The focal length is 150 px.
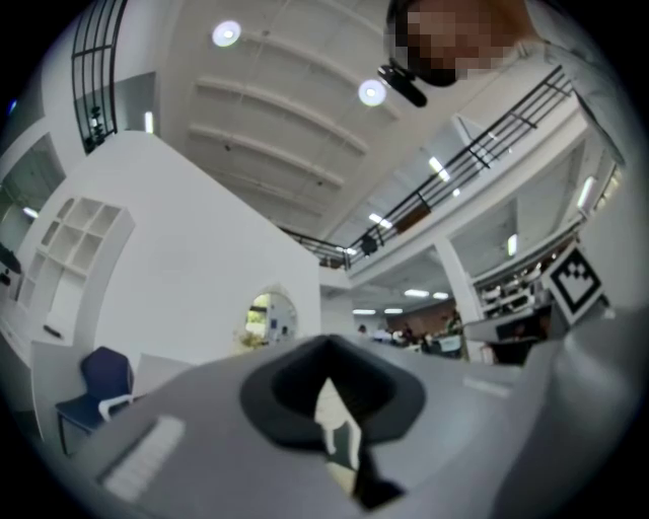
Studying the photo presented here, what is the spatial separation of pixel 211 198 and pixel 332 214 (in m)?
4.67

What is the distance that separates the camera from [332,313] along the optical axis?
474.7 centimetres

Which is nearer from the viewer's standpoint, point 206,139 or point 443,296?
point 206,139

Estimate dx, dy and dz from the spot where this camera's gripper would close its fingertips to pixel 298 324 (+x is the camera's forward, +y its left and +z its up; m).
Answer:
(1.171, 0.232, -0.505)

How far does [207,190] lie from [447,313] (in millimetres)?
8144

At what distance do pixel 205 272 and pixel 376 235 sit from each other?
153.80 inches

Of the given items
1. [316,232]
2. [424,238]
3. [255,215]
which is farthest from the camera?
[316,232]

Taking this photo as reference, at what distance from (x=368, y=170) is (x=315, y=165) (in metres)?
1.73

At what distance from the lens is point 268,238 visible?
1530mm

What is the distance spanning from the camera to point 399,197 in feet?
16.84

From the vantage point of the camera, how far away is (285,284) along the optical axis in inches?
55.03

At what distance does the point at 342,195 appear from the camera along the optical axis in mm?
5223

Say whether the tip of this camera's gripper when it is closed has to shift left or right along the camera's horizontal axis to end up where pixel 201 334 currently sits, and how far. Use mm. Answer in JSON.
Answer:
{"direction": "left", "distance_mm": 891}

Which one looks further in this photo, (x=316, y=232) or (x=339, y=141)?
(x=316, y=232)

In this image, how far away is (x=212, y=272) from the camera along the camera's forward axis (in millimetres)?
1096

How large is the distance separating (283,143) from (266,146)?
524 millimetres

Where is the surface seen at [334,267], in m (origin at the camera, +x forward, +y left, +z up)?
(4.165, -0.270, -0.157)

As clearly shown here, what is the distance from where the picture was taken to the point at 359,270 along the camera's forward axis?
12.059 ft

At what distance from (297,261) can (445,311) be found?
6971 mm

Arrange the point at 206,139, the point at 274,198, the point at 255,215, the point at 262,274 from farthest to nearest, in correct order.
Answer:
the point at 274,198, the point at 206,139, the point at 255,215, the point at 262,274

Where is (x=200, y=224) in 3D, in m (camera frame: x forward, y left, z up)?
(1.188, 1.156, 0.345)

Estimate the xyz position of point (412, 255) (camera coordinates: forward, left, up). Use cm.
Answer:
(256.7, -159.6, 9.9)

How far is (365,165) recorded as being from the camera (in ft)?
14.25

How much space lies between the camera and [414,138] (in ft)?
9.49

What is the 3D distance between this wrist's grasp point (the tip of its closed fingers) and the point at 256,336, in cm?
110.9

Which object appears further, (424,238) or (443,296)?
(443,296)

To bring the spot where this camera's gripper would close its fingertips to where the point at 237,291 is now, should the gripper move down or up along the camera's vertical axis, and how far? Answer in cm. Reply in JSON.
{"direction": "down", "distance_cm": 19.2}
